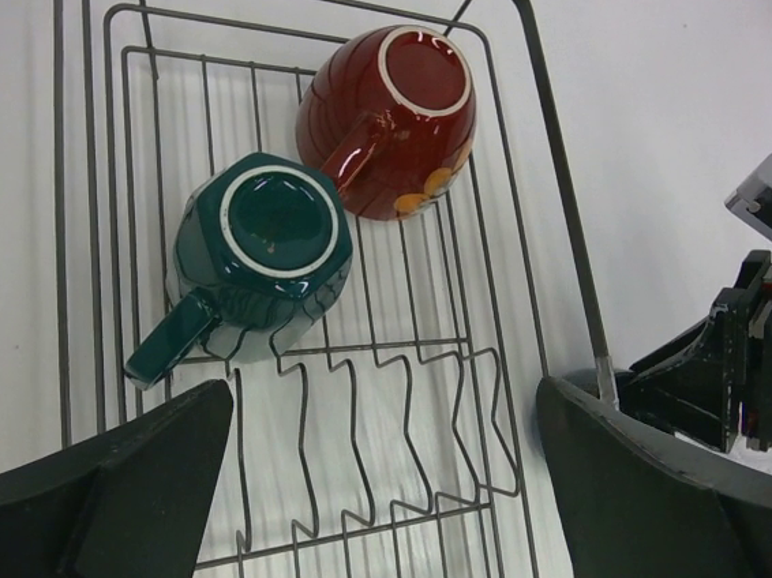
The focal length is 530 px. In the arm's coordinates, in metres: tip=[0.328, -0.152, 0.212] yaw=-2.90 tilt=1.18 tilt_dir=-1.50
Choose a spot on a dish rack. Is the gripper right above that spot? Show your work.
Dish rack: at (368, 524)
Going straight down, the gripper lands at: (265, 434)
Error right in the picture ≈ 0.065 m
Error up in the picture ≈ -0.053 m
Picture right, in the arm's axes = (cos(yaw), sin(yaw)) = (cos(-2.90), sin(-2.90)) = (-0.971, -0.239)
Picture up, in the arm's axes = (-sin(yaw), cos(yaw)) = (0.239, -0.971)
Move = error right * picture right + error up * picture up = 0.065 * (-0.971, -0.239) + (-0.053) * (0.239, -0.971) = (-0.076, 0.036) m
Target = tip + move = (0.328, -0.152) + (-0.076, 0.036) = (0.252, -0.116) m
Length of the move = sqrt((-0.076)^2 + 0.036^2) = 0.084 m
Lined up (within 0.02 m)? 0.084 >= 0.02, so no
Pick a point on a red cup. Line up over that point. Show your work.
Red cup: at (385, 126)
Going straight down, the gripper lands at: (265, 434)
Error right in the picture ≈ 0.036 m
Error up in the picture ≈ 0.156 m
Picture right, in the arm's axes = (cos(yaw), sin(yaw)) = (cos(-2.90), sin(-2.90)) = (-0.971, -0.239)
Picture up, in the arm's axes = (-sin(yaw), cos(yaw)) = (0.239, -0.971)
Move = error right * picture right + error up * picture up = 0.036 * (-0.971, -0.239) + 0.156 * (0.239, -0.971) = (0.002, -0.160) m
Target = tip + move = (0.328, -0.152) + (0.002, -0.160) = (0.330, -0.312) m
Length of the move = sqrt(0.002^2 + (-0.160)^2) = 0.160 m
Lined up already (within 0.02 m)? 0.160 >= 0.02, so no
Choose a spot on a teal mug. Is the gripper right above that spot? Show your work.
Teal mug: at (263, 247)
Going straight down, the gripper lands at: (265, 434)
Error right in the picture ≈ -0.028 m
Error up in the picture ≈ 0.062 m
Picture right, in the arm's axes = (cos(yaw), sin(yaw)) = (cos(-2.90), sin(-2.90)) = (-0.971, -0.239)
Picture up, in the arm's axes = (-sin(yaw), cos(yaw)) = (0.239, -0.971)
Move = error right * picture right + error up * picture up = -0.028 * (-0.971, -0.239) + 0.062 * (0.239, -0.971) = (0.042, -0.054) m
Target = tip + move = (0.328, -0.152) + (0.042, -0.054) = (0.370, -0.206) m
Length of the move = sqrt(0.042^2 + (-0.054)^2) = 0.068 m
Lined up (within 0.02 m)? 0.068 >= 0.02, so no
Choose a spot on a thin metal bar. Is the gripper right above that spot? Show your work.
Thin metal bar: at (57, 135)
Going straight down, the gripper lands at: (265, 434)
Error right in the picture ≈ -0.134 m
Error up in the picture ≈ 0.169 m
Picture right, in the arm's axes = (cos(yaw), sin(yaw)) = (cos(-2.90), sin(-2.90)) = (-0.971, -0.239)
Picture up, in the arm's axes = (-sin(yaw), cos(yaw)) = (0.239, -0.971)
Move = error right * picture right + error up * picture up = -0.134 * (-0.971, -0.239) + 0.169 * (0.239, -0.971) = (0.171, -0.132) m
Target = tip + move = (0.328, -0.152) + (0.171, -0.132) = (0.499, -0.284) m
Length of the move = sqrt(0.171^2 + (-0.132)^2) = 0.216 m
Lined up (within 0.02 m)? 0.216 >= 0.02, so no
